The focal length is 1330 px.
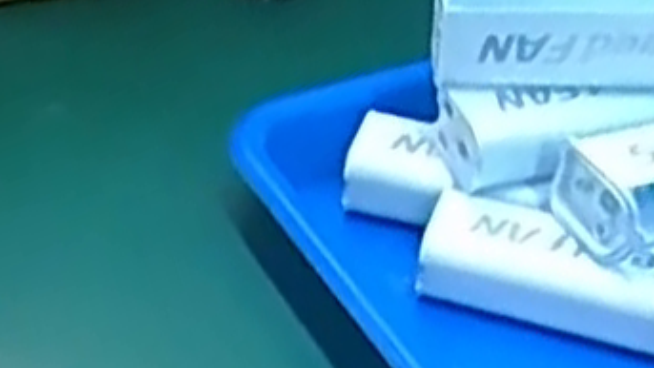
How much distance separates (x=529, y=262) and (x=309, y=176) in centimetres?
8.1

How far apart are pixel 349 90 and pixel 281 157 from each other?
0.038 m

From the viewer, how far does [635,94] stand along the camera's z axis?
0.432 metres

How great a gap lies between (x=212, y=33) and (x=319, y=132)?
11.2cm

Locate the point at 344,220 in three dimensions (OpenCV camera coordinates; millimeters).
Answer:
(6, 12, 451)

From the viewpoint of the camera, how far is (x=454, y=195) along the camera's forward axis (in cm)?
42.6

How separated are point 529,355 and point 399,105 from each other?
3.83 inches

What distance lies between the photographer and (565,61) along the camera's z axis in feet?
1.390

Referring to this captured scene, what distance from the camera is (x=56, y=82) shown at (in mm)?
516

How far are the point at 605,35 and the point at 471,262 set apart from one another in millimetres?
81

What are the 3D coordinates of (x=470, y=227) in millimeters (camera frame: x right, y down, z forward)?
(44, 14, 418)

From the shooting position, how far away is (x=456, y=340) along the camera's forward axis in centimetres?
42.9

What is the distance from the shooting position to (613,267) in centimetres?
40.4

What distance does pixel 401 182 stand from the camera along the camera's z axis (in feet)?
1.464

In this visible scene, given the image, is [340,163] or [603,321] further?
[340,163]

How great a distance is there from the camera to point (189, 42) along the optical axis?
53.8 cm

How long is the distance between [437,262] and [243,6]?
0.643 feet

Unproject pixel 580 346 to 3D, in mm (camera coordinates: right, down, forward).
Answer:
(77, 50, 416)

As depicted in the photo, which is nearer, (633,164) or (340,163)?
(633,164)

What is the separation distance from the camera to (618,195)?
39.5 centimetres
